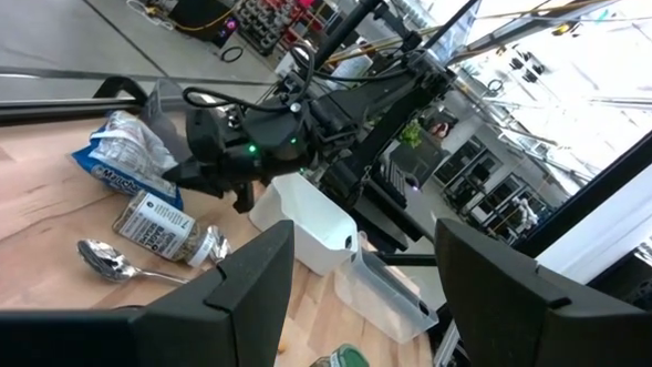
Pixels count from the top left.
* **the barcode label at (157,226) distance along gripper axis:** 26 cm
* **the packet at (125,157) sideways distance from gripper:** Left: 27 cm
* **the barcode label at (157,226) left/right from fingers:** Left: 21 cm
* **the packet at (125,157) depth:** 44 cm
